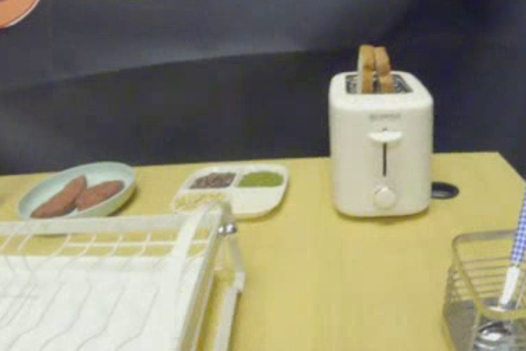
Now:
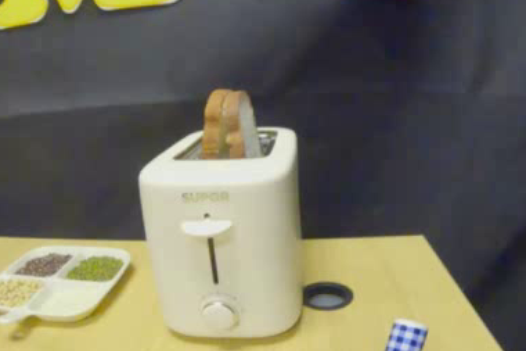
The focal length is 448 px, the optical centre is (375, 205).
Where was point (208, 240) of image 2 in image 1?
[384, 145]
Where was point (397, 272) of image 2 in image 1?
[486, 176]
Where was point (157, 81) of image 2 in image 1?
[284, 35]
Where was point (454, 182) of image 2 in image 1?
[518, 115]
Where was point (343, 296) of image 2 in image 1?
[451, 190]
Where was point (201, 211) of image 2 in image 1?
[381, 126]
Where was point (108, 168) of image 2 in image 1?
[244, 106]
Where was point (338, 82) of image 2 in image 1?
[430, 37]
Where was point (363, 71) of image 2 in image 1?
[449, 28]
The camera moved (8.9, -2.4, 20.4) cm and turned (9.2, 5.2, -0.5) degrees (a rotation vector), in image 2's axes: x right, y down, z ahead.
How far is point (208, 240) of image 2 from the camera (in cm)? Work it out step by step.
In image 1: (384, 145)
Lens distortion: too large to triangulate
Depth ≈ 31.6 cm
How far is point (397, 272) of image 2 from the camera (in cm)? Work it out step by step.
In image 1: (486, 176)
Lens distortion: too large to triangulate
Depth ≈ 51.1 cm
